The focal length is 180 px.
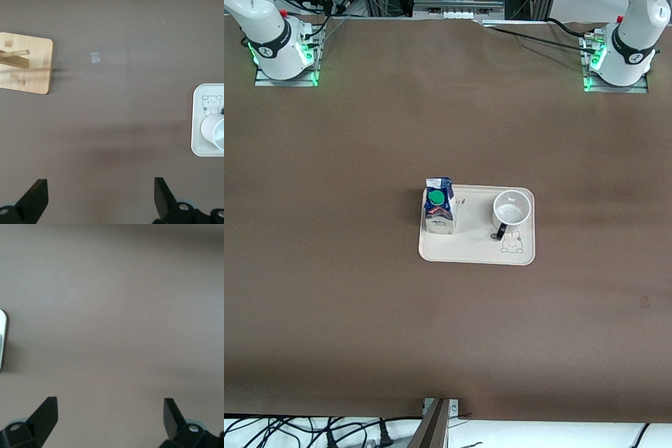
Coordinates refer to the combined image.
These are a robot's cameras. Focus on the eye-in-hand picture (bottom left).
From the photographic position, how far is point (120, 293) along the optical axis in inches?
22.28

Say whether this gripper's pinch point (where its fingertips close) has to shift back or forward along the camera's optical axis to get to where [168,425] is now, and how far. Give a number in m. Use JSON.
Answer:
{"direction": "back", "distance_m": 0.035}

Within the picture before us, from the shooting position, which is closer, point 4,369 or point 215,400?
point 215,400

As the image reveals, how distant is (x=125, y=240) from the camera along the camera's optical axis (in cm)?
55.1

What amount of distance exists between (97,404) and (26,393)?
24.0cm

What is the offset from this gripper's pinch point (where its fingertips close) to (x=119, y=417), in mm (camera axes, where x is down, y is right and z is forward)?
(214, 24, 438)

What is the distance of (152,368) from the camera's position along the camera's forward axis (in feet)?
1.897

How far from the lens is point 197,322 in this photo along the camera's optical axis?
1.816ft

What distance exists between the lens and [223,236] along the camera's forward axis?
1.722 ft

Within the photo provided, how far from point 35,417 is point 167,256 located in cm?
56.2

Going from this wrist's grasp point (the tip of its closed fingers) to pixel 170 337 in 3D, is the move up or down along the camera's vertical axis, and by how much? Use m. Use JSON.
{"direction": "up", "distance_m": 0.057}

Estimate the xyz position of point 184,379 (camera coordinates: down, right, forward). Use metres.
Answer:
(0.141, 0.237, 0.572)

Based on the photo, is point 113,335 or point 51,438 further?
point 51,438

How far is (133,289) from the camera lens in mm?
561

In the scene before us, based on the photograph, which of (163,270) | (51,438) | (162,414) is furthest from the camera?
(51,438)

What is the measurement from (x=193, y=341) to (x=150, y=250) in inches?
12.50

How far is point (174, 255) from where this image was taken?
0.542 metres

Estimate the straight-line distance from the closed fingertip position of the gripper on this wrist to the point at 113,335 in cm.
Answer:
42.0

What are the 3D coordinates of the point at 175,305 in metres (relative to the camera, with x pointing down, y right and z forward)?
(-0.096, 0.199, 0.555)

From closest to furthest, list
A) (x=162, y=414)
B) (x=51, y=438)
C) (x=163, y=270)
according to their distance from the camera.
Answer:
(x=163, y=270), (x=162, y=414), (x=51, y=438)

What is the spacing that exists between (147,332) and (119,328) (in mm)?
90

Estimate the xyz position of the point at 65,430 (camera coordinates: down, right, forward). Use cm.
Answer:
(32.0, -15.6, 62.2)

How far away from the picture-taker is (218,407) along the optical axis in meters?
0.571

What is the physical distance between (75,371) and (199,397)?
0.417 m

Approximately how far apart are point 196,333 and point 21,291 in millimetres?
573

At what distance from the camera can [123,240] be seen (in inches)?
21.71
